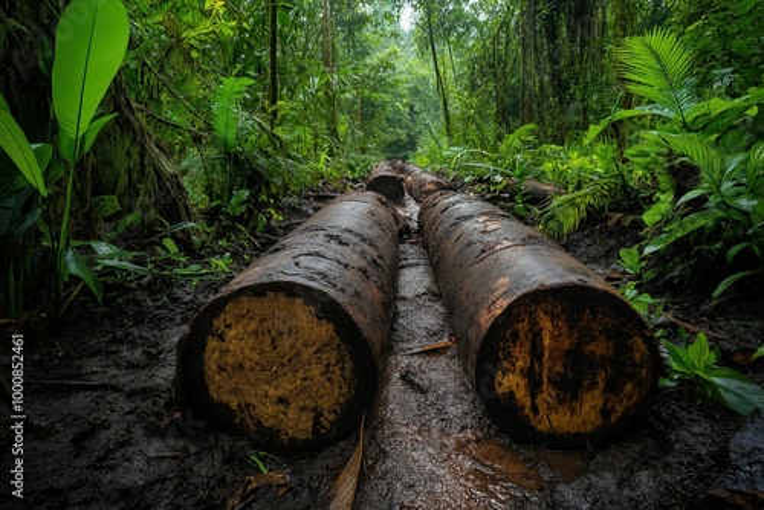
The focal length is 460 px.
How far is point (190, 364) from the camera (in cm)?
161.7
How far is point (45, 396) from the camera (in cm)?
164.6
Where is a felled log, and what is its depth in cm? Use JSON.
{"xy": [300, 330], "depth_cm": 158.5}
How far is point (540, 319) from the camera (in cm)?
152.4
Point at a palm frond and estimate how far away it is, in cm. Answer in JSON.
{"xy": [660, 72], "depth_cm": 232.6}
